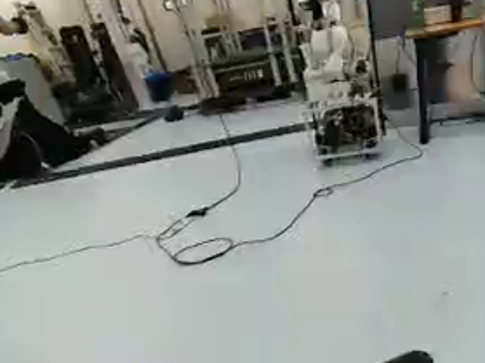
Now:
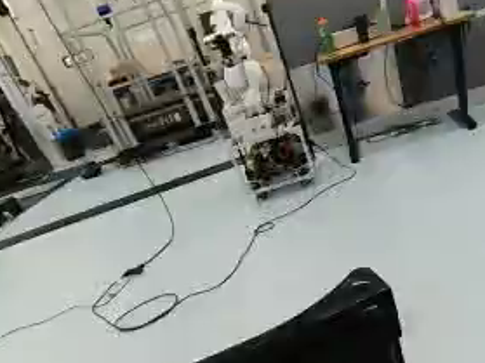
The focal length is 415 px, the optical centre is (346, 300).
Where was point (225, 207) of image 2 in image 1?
[290, 167]
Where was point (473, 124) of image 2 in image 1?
out of view
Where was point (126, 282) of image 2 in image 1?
[189, 221]
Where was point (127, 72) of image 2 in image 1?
[221, 22]
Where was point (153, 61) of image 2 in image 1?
[247, 15]
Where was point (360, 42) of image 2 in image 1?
[452, 21]
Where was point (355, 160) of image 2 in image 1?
[424, 141]
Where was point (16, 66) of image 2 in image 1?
[120, 3]
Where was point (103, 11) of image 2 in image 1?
out of view
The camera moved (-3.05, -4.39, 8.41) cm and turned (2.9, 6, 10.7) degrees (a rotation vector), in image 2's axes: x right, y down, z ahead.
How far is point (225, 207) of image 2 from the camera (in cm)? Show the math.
Same point in image 1: (290, 167)
Lens distortion: small
With the camera's turn undone = (290, 167) rotated by (-2.9, -6, -10.7) degrees = (224, 204)
Parallax in y = 204 - 207 = -3 px, too small to triangulate
Depth ≈ 304.9 cm
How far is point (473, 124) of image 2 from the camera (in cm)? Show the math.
Same point in image 1: out of view, so can't triangulate
Depth ≈ 310.1 cm
